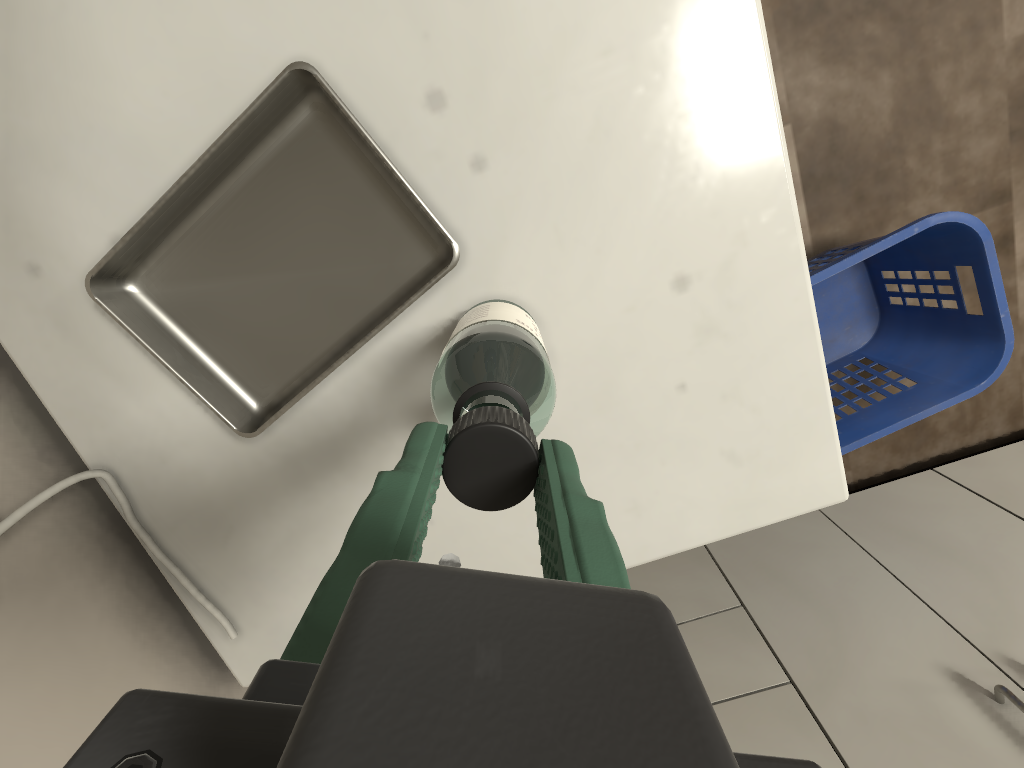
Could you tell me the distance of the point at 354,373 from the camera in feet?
1.145

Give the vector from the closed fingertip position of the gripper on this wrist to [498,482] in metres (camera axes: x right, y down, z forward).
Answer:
(0.003, 0.008, -0.011)

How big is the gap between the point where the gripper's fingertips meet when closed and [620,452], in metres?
0.225

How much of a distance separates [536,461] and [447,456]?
2.8cm

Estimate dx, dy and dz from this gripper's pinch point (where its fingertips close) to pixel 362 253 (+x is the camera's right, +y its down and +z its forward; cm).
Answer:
(-9.2, -11.1, 15.4)

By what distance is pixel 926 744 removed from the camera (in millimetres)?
728

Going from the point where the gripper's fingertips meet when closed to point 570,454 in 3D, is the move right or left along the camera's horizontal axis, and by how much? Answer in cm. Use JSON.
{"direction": "right", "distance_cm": 2.6}

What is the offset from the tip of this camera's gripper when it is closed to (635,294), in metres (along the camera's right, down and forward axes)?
(0.093, -0.086, 0.168)

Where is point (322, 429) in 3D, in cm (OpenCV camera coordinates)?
(-14.2, 3.4, 36.2)

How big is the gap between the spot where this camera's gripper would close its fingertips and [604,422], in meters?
0.211

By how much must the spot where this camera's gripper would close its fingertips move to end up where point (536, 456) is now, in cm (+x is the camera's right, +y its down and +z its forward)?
(1.5, -0.1, -1.3)

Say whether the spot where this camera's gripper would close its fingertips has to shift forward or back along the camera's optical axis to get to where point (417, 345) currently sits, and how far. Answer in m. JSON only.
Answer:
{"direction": "forward", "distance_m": 0.177}

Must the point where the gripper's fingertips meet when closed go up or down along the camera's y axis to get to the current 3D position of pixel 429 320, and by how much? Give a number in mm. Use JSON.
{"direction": "up", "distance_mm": 68}

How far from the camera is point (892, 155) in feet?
3.588

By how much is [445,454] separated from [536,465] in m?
0.029

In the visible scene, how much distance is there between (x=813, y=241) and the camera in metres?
1.147

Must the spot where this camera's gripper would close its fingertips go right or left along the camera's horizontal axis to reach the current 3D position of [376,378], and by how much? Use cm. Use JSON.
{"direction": "left", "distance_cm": 9.1}

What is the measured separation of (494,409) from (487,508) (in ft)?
0.107

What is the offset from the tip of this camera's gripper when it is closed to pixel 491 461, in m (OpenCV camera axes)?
(0.001, 0.001, -0.013)

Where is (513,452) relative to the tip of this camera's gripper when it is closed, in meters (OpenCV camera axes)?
(0.008, -0.002, -0.014)
